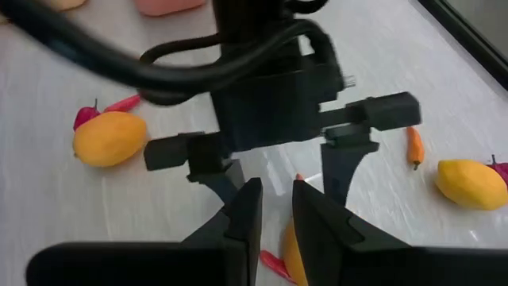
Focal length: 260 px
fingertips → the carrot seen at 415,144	29 centimeters
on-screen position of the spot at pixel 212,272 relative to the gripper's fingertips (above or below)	below
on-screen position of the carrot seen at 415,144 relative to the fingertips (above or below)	above
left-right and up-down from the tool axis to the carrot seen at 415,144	right by 19 centimeters; down by 6 centimeters
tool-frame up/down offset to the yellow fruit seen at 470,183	down by 8 centimeters
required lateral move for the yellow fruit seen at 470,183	right
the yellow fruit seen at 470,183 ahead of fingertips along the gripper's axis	15 centimeters
